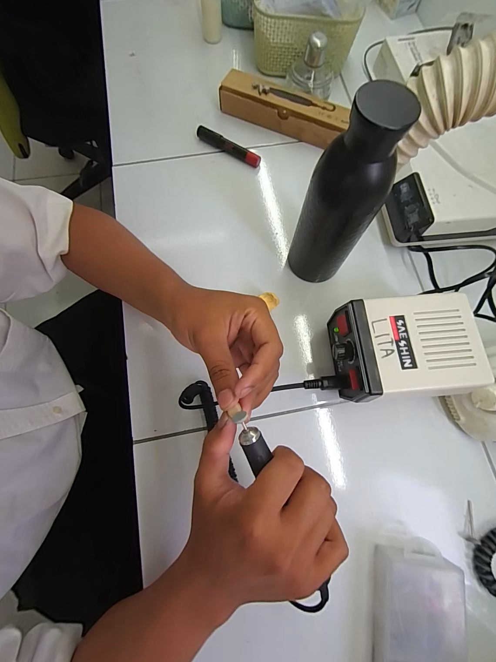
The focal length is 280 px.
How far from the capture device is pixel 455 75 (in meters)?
0.228

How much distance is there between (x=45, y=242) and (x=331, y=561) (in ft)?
1.314

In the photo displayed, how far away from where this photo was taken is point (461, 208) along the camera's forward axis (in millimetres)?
340

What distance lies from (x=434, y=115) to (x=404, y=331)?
19.2 cm

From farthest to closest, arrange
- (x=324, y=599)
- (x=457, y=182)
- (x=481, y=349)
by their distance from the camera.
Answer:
(x=457, y=182) > (x=481, y=349) > (x=324, y=599)

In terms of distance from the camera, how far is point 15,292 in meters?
0.331

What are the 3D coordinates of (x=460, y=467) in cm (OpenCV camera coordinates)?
(24.5, 15.7, 32.5)

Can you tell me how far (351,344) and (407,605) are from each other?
0.247 m

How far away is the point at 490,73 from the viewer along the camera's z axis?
8.68 inches

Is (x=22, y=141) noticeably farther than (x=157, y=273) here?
Yes

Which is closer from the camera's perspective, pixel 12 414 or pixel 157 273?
pixel 157 273

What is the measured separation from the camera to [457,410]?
322 mm

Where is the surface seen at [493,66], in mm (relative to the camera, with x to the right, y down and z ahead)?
(189, -204, 218)

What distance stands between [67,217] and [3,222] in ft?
0.196

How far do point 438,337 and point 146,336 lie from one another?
1.058 feet

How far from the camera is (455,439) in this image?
33.3cm

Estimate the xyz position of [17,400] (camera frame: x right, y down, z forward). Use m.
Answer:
(-0.267, 0.080, 0.328)

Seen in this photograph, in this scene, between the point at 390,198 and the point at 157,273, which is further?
the point at 390,198

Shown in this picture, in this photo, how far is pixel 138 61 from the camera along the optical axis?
1.577 feet

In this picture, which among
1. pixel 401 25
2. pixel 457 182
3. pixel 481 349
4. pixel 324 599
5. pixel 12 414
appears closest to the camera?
pixel 324 599

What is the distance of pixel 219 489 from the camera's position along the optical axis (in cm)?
20.6

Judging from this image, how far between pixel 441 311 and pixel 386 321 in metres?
0.059

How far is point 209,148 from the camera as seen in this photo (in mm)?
446
